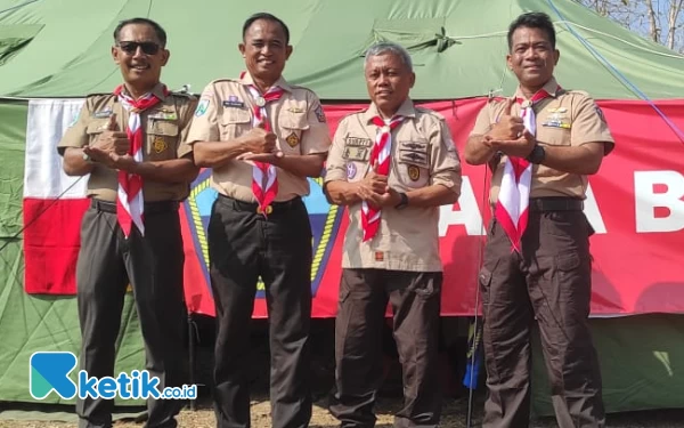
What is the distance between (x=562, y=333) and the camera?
3.44 m

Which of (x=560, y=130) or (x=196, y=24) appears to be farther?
(x=196, y=24)

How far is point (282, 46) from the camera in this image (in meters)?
3.66

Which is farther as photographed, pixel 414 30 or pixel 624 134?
pixel 414 30

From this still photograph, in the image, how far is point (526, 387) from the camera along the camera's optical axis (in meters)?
3.60

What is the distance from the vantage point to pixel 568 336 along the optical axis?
3439 mm

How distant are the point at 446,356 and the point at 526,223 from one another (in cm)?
156

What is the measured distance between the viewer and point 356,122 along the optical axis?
3779mm

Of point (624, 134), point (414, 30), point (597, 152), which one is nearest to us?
point (597, 152)

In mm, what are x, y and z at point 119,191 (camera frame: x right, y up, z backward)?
(-950, 97, -3578)

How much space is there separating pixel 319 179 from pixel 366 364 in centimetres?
116

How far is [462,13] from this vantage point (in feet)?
16.9

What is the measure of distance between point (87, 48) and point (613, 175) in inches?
123

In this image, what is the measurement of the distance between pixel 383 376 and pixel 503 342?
0.60 meters

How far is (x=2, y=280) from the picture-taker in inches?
179

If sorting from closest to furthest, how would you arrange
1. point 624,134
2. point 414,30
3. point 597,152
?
point 597,152
point 624,134
point 414,30

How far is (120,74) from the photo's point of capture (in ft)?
15.5

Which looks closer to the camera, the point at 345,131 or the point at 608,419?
the point at 345,131

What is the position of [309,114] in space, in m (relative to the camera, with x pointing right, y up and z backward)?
(-0.14, 0.44, -3.73)

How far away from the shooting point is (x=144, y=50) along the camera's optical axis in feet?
11.9

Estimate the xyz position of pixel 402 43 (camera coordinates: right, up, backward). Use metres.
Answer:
(0.36, 0.99, -4.91)

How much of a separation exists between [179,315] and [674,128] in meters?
2.61

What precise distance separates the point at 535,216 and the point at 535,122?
1.29 ft
